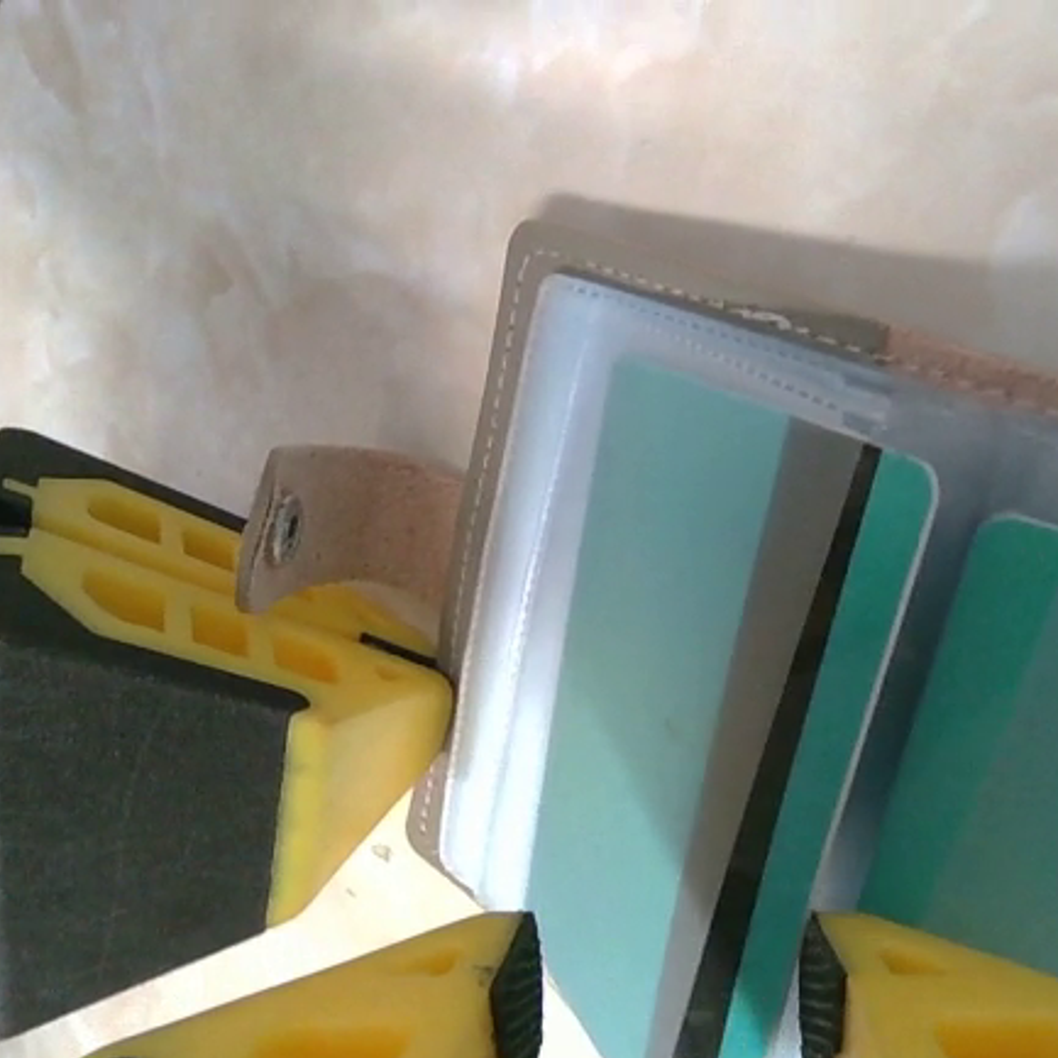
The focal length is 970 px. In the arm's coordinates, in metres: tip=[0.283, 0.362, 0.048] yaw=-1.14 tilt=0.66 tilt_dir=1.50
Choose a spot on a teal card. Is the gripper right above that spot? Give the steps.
Teal card: at (690, 734)
Spot straight below the gripper: (737, 907)
Offset right in the picture ≈ -0.009 m
Offset up in the picture ≈ 0.017 m
Picture right, in the arm's axes = (cos(yaw), sin(yaw)) = (cos(-1.14), sin(-1.14)) = (0.418, -0.909)
Picture up, in the arm's axes = (-sin(yaw), cos(yaw)) = (0.909, 0.418)
Move = offset right × picture right + offset up × picture up = -0.009 × (0.418, -0.909) + 0.017 × (0.909, 0.418) = (0.012, 0.015) m
Target = tip + move = (0.283, 0.362) + (0.012, 0.015) = (0.295, 0.377) m
Length of the move = √(0.012² + 0.015²) = 0.019 m
Lined up (within 0.02 m)? 0.019 < 0.02, so yes
